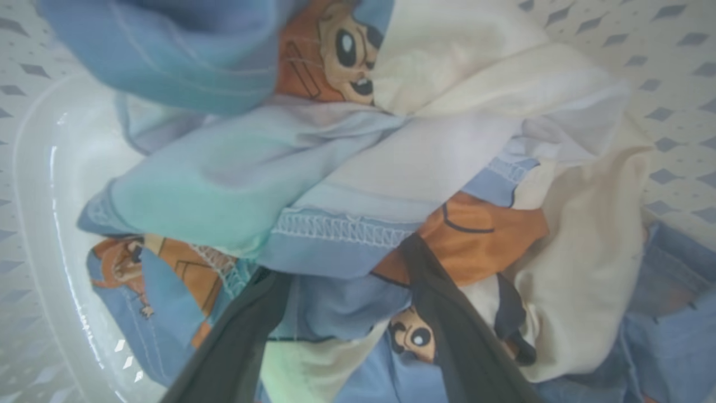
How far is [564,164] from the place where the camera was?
104 millimetres

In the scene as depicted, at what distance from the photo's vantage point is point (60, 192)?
109mm

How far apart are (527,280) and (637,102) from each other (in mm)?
74

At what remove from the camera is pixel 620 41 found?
8.0 cm

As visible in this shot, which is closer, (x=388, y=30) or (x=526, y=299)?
(x=388, y=30)

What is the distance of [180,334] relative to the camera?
10.6cm

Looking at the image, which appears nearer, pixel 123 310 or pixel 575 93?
pixel 575 93

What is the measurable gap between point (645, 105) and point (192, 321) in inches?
7.10

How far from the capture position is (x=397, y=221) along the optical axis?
7.9 centimetres

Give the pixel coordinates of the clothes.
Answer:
(358, 167)

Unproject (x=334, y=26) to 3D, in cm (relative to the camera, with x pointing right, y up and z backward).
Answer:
(-0.7, 5.1, -8.1)

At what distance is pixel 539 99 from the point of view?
7.6 centimetres

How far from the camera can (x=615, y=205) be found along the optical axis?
0.332 feet

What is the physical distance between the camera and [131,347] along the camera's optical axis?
4.56 inches

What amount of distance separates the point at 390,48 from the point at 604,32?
6.6 cm

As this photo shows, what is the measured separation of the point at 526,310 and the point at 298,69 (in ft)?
0.394

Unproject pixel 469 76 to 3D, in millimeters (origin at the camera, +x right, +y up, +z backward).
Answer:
(31, 33, -75)
